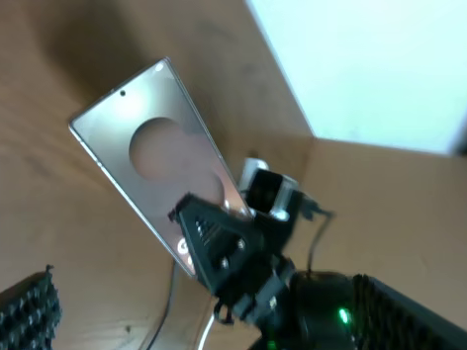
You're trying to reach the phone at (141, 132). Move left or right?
left
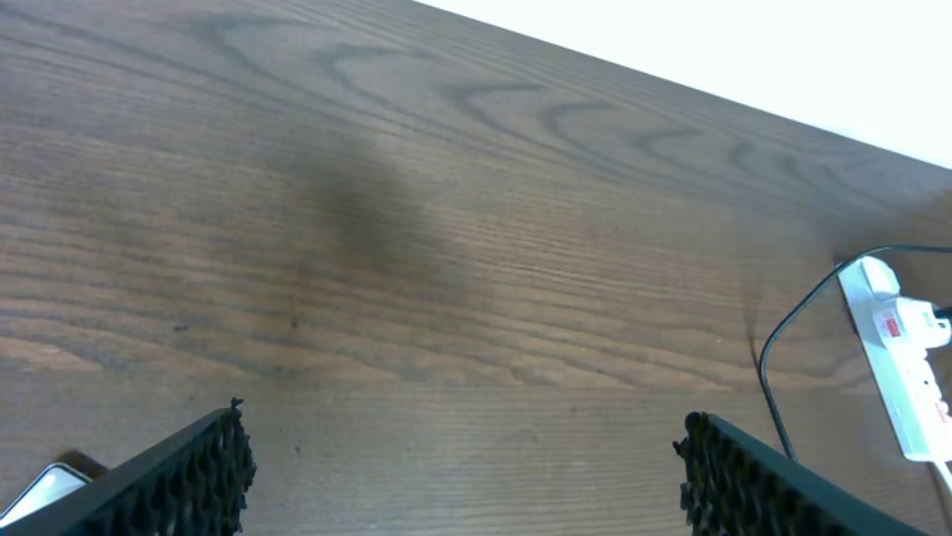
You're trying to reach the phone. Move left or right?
left
